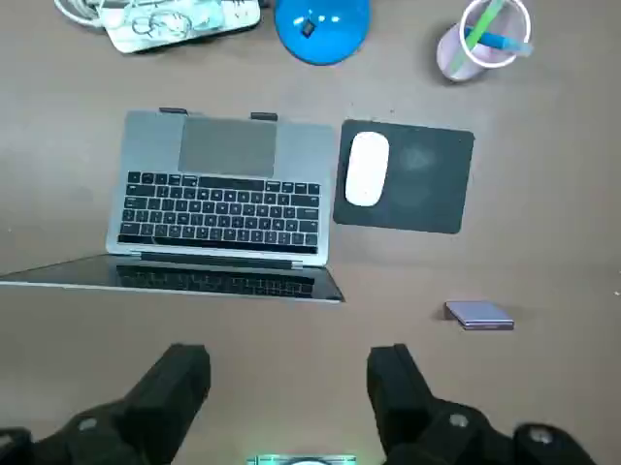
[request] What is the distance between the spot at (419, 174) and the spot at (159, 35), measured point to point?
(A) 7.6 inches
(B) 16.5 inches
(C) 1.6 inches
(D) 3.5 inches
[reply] (B) 16.5 inches
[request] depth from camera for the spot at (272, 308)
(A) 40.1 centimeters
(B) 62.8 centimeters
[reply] (B) 62.8 centimeters
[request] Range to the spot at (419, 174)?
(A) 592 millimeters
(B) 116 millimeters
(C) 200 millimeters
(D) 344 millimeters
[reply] (A) 592 millimeters
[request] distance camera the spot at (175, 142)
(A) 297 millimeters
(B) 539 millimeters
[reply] (B) 539 millimeters
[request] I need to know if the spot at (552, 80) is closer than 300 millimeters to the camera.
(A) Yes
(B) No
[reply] (B) No
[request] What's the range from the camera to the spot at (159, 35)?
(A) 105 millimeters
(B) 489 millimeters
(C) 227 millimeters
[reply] (B) 489 millimeters
